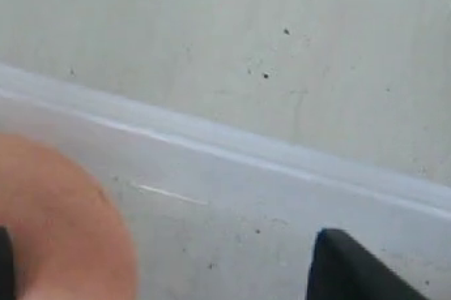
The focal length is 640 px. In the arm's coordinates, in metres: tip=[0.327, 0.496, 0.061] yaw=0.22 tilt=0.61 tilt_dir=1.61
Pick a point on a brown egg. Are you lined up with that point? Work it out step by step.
Brown egg: at (41, 240)
Spot straight below the gripper: (147, 271)
Error right in the image: about -0.024 m
Error up in the image: about 0.006 m
Image right, in the arm's axes = (cos(yaw), sin(yaw)) = (cos(0.22), sin(0.22)) = (0.976, 0.218)
Image up, in the arm's axes = (-sin(yaw), cos(yaw)) = (-0.218, 0.976)
Move = error right * image right + error up * image up = -0.024 * (0.976, 0.218) + 0.006 * (-0.218, 0.976) = (-0.025, 0.001) m
New position = tip + move = (0.327, 0.496) + (-0.025, 0.001) = (0.302, 0.497) m
Length of the move = sqrt((-0.025)^2 + 0.001^2) = 0.025 m
Lined up (within 0.02 m)? 0.025 >= 0.02, so no
